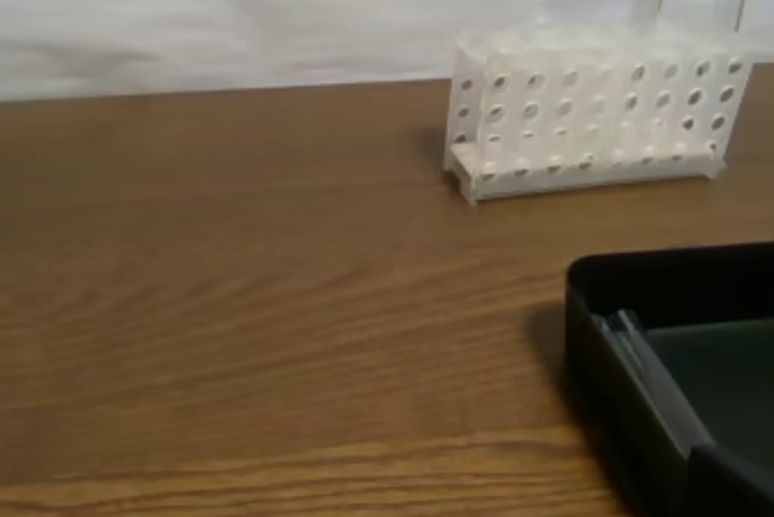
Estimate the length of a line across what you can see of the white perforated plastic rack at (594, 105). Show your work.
Physical span ~ 18.6 cm
Edge pixels: (451, 103), (748, 73)
Span in the image = sqrt((748 - 451)**2 + (103 - 73)**2) = 299 px
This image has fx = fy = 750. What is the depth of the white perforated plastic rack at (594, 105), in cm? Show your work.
Depth = focal length * physical span / span in the image = 750 * 18.6 / 299 = 46.7 cm
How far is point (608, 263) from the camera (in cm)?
35.2
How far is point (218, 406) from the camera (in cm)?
33.4
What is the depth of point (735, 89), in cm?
47.1
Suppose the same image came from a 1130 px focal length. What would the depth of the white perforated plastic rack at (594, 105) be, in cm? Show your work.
Depth = focal length * physical span / span in the image = 1130 * 18.6 / 299 = 70.3 cm
